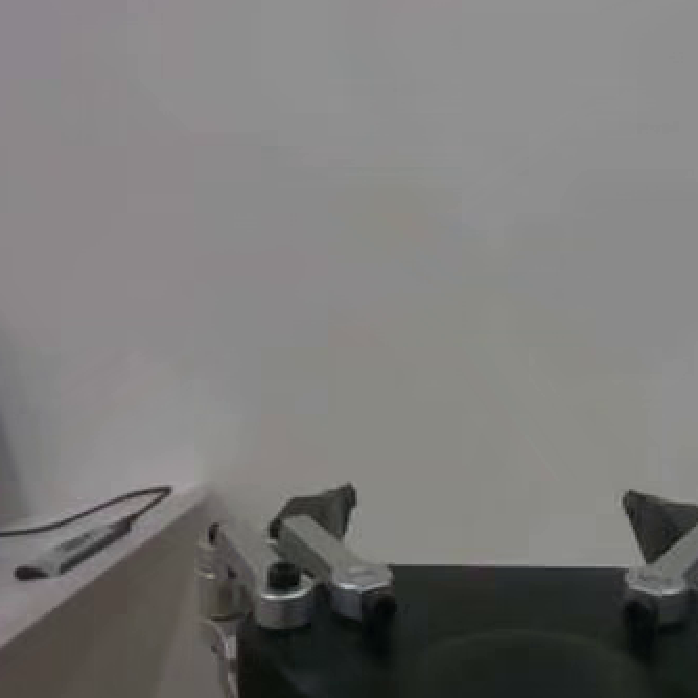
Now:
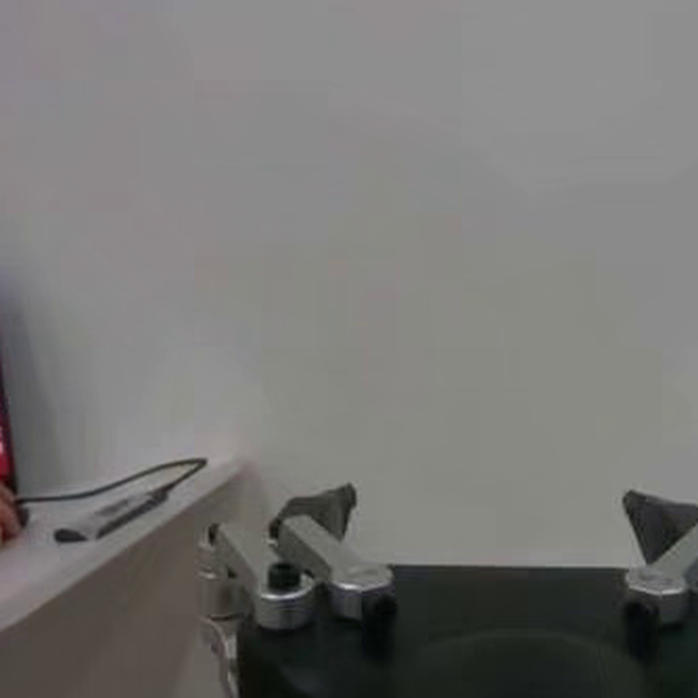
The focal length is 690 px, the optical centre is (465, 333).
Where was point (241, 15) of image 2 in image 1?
[196, 45]
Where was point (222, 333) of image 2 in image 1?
[184, 360]
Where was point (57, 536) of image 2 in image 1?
[17, 573]
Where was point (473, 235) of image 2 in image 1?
[432, 257]
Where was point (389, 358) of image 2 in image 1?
[352, 381]
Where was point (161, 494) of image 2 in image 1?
[125, 525]
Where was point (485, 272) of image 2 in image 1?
[445, 294]
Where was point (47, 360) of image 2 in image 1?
[5, 392]
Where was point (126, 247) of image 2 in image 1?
[85, 277]
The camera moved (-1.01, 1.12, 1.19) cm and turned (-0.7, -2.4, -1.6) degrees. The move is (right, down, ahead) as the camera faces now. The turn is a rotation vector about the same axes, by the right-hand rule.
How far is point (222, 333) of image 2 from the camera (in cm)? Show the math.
Same point in image 1: (184, 360)
Lens distortion: small
Corrected for the turn = (184, 360) rotated by (0.7, 2.4, 1.6) degrees = (217, 344)
Disparity in y = 344 - 333 = 11 px
Pixels from centre = 344 - 333 = 11 px
Depth = (focal length * move down - pixels from centre * move ahead) / disparity = (690 * 1.12 - 11 * 1.19) / 11 = (772.8 - 13.09) / 11 = 759.71 / 11 = 69.1 cm
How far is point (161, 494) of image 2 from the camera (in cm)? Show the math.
Same point in image 1: (125, 525)
Lens distortion: small
Corrected for the turn = (125, 525) rotated by (0.7, 2.4, 1.6) degrees = (156, 503)
Disparity in y = 503 - 494 = 9 px, too small to triangulate
Depth: about 54.5 cm
